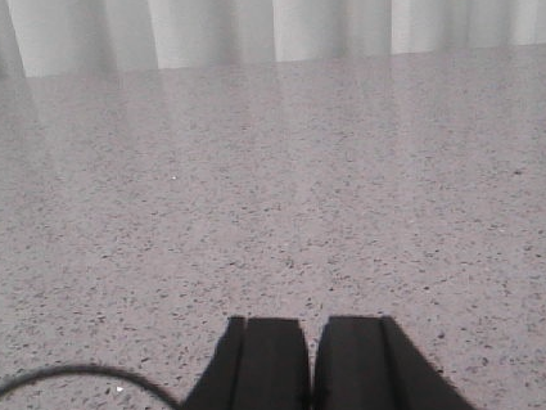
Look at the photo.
**what depth is pixel (409, 197) at
[A] 22 cm
[B] 35 cm
[C] 14 cm**
[B]

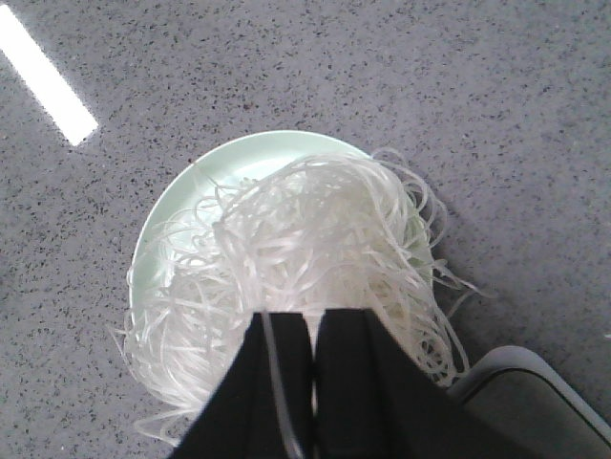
**what depth is pixel (173, 45) at
[A] 35 cm
[B] 93 cm
[C] 58 cm**
[A]

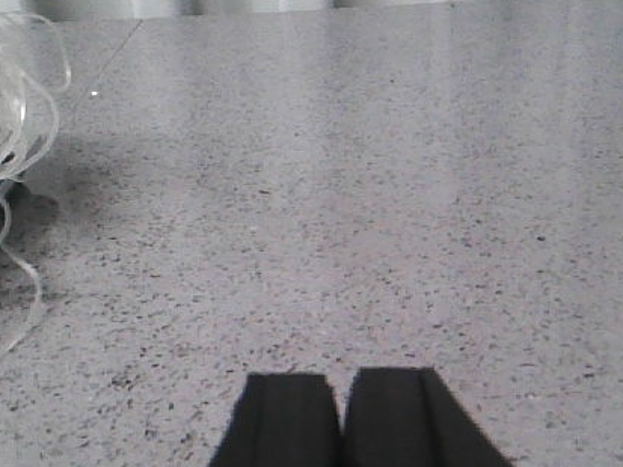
**what depth is pixel (269, 427) at
[A] 9 cm
[B] 6 cm**
[A]

